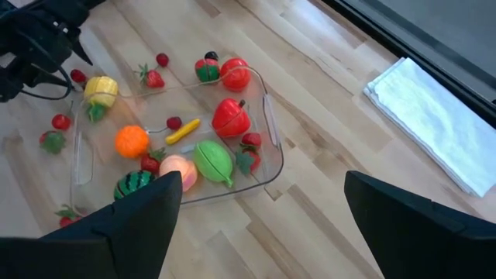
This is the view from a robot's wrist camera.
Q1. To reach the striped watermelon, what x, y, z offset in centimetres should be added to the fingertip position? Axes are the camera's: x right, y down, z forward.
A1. -16.3, 3.7, 24.0

